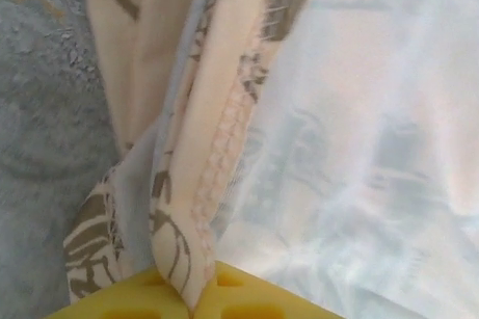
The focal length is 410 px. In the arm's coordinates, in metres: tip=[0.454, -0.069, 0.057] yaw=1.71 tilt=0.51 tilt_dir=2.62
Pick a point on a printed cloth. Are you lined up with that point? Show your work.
Printed cloth: pixel (188, 141)
Where the gripper would land: (152, 240)
Error right in the image ~ -0.003 m
Error up in the image ~ 0.034 m
Image right, in the arm's axes = (cos(yaw), sin(yaw)) = (cos(1.71), sin(1.71)) = (-0.139, 0.990)
Image up, in the arm's axes = (-sin(yaw), cos(yaw)) = (-0.990, -0.139)
Move = error right * image right + error up * image up = -0.003 * (-0.139, 0.990) + 0.034 * (-0.990, -0.139) = (-0.033, -0.008) m
Target = tip + move = (0.454, -0.069) + (-0.033, -0.008) = (0.421, -0.077) m
Distance to move = sqrt((-0.033)**2 + (-0.008)**2) = 0.034 m
Lined up (within 0.02 m)? 0.034 >= 0.02, so no
